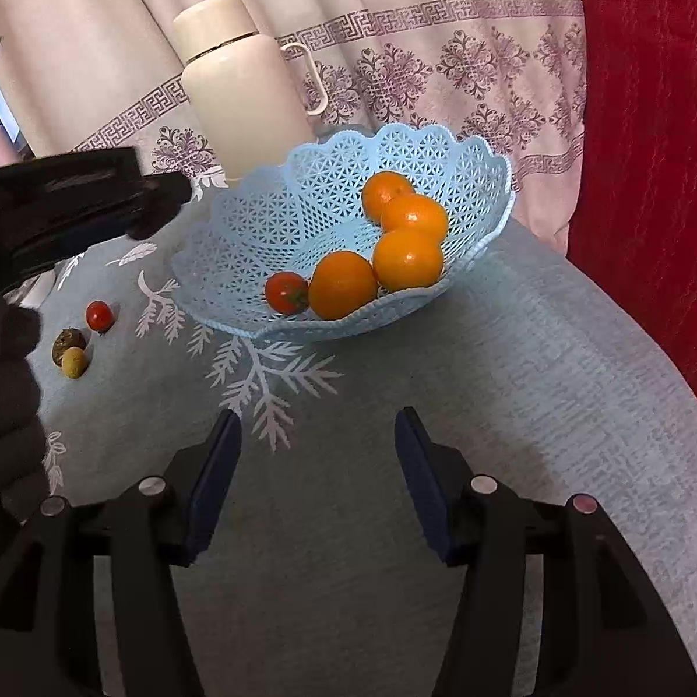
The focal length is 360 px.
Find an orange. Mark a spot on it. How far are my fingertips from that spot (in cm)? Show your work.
Where the fingertips would meet: pixel (320, 422), depth ~ 12.9 cm
Orange: pixel (342, 285), depth ~ 17.6 cm
Forward = object depth - fingertip depth = 17.6 - 12.9 = 4.7 cm
Right of the fingertips ~ 1.1 cm
Down from the fingertips ~ -5.5 cm
Total distance = sqrt(forward**2 + right**2 + down**2) = sqrt(4.7**2 + 1.1**2 + (-5.5)**2) = 7.3 cm
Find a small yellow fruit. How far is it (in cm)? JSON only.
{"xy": [73, 358], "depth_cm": 26.0}
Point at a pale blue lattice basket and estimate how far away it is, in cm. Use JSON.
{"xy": [299, 211], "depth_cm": 28.4}
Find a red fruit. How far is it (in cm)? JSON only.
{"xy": [99, 314], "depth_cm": 29.2}
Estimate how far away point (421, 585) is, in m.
0.09
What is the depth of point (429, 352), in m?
0.16
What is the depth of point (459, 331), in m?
0.16
